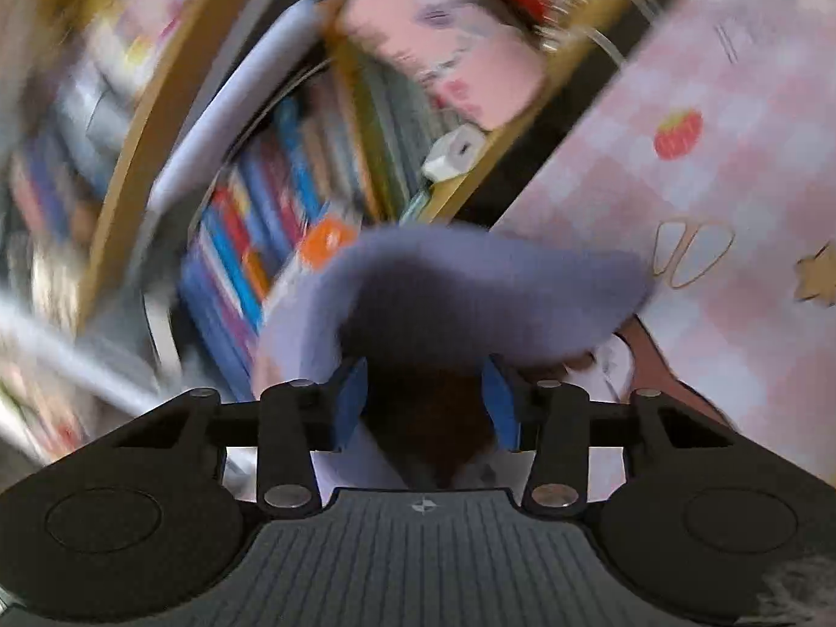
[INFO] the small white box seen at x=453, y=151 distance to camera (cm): 38.2
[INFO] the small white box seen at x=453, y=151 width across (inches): 1.6
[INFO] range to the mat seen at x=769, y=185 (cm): 13.8
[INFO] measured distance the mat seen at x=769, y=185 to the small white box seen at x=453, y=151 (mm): 275
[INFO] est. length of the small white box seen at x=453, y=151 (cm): 6.4
